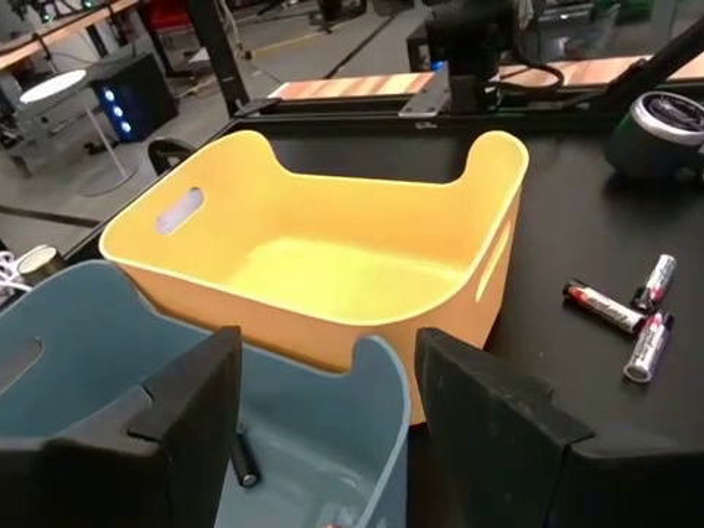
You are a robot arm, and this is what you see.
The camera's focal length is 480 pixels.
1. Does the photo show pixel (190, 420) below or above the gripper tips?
Below
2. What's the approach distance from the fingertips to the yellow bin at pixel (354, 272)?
Approximately 0.301m
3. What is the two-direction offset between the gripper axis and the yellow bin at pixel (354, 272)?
Right: 0.051m, down: 0.092m
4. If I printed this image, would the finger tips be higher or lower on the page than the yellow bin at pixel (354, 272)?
Lower
